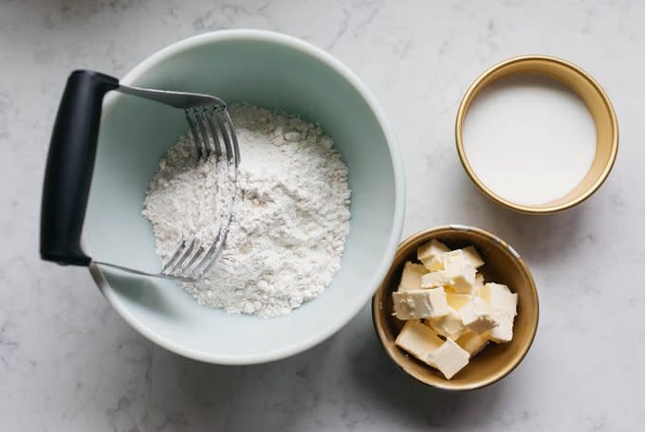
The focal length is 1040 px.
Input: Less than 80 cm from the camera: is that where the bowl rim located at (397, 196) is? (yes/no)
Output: yes
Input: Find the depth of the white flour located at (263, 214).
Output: 60.3 cm
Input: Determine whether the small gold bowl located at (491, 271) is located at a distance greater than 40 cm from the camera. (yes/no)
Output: yes
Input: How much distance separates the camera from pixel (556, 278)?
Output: 68.8 cm
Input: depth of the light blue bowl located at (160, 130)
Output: 63.7 cm
